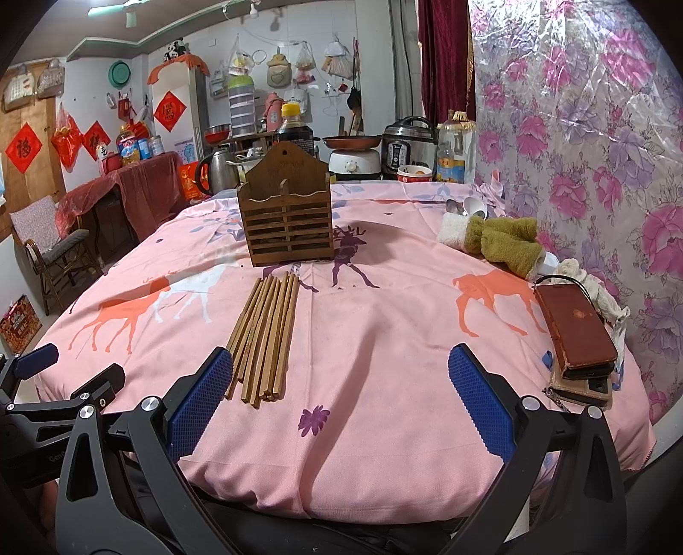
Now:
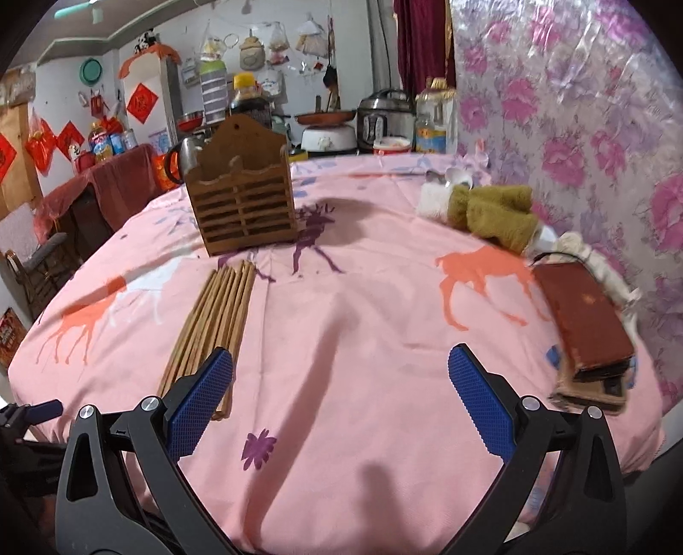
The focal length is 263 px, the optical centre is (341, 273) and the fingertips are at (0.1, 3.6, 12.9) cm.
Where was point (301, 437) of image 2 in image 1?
[346, 415]
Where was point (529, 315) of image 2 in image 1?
[529, 327]
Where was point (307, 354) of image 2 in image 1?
[351, 351]
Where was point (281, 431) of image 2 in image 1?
[332, 407]
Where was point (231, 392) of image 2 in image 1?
[284, 379]
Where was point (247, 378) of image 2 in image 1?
[299, 368]
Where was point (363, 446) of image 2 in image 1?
[396, 422]
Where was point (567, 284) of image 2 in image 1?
[563, 302]
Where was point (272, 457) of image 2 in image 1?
[325, 426]
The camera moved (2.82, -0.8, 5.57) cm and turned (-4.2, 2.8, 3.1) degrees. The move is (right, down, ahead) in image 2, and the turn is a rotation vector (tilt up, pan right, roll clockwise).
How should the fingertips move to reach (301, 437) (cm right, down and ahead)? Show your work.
Match in image 1: (346, 415)
Lens distortion: too large to triangulate
Estimated depth ≈ 15.4 cm
Right of the camera ≈ -2.8 cm
Down from the camera ≈ 11.3 cm
Offset = (right, down, depth) − fingertips = (-2.8, 11.3, 15.4) − (0.1, 3.6, 12.9) = (-2.9, 7.7, 2.5) cm
Between the fingers? no
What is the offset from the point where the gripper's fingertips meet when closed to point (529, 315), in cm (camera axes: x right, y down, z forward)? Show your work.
Match in image 1: (529, 327)
Lens distortion: too large to triangulate
Estimated depth ≈ 21.8 cm
Right of the camera ≈ 19.3 cm
Down from the camera ≈ 4.4 cm
Offset = (right, down, depth) − fingertips = (19.3, 4.4, 21.8) − (0.1, 3.6, 12.9) = (19.2, 0.8, 8.9) cm
Between the fingers? no
